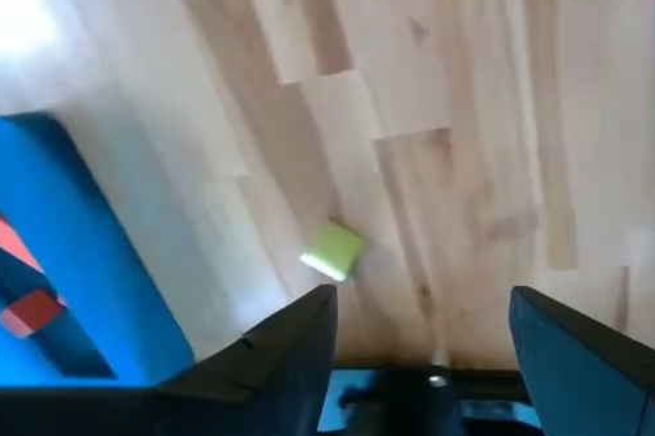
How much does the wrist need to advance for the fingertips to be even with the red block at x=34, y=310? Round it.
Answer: 23 cm.
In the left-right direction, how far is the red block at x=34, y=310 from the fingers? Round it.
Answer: 33 cm left.
